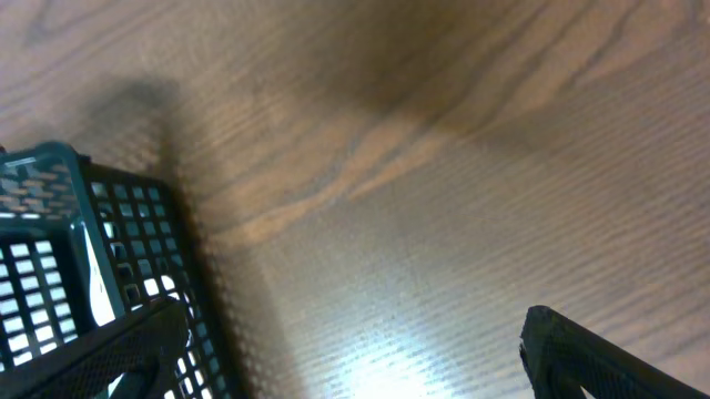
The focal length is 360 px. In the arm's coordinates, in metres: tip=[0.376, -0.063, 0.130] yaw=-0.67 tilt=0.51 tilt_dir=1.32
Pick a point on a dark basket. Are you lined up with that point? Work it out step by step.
Dark basket: at (82, 208)
Going straight down, the gripper lands at: (400, 260)
Gap right in the picture: about -0.154 m
Gap up in the picture: about 0.031 m
Picture right, in the arm's axes = (cos(yaw), sin(yaw)) = (cos(-0.67), sin(-0.67)) = (0.784, -0.621)
Picture up, in the arm's axes = (-sin(yaw), cos(yaw)) = (0.621, 0.784)
Move = gap right * picture right + gap up * picture up = -0.154 * (0.784, -0.621) + 0.031 * (0.621, 0.784) = (-0.101, 0.120) m
Goal = tip + move = (0.376, -0.063) + (-0.101, 0.120) = (0.275, 0.057) m
Length of the move = sqrt((-0.101)^2 + 0.120^2) = 0.157 m
Lined up (within 0.02 m)? 0.157 >= 0.02, so no
